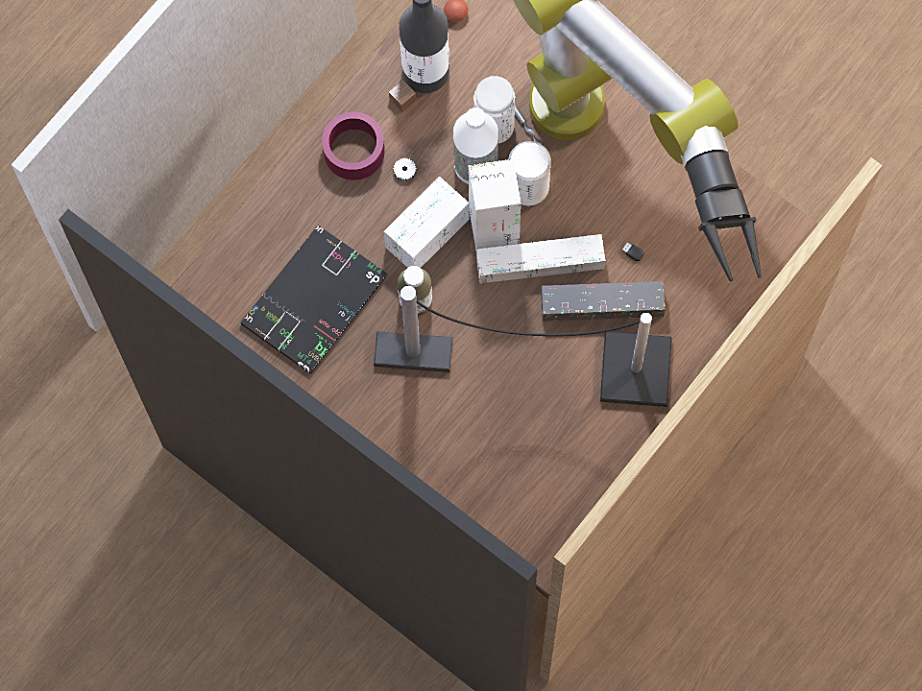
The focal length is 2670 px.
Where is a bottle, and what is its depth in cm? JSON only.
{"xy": [473, 141], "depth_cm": 409.7}
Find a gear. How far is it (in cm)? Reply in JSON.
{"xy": [404, 174], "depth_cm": 424.6}
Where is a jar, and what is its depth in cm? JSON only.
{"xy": [497, 104], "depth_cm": 414.0}
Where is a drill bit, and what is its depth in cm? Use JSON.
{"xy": [525, 125], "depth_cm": 427.2}
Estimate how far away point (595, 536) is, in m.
3.833
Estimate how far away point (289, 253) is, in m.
4.223
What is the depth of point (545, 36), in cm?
402.5
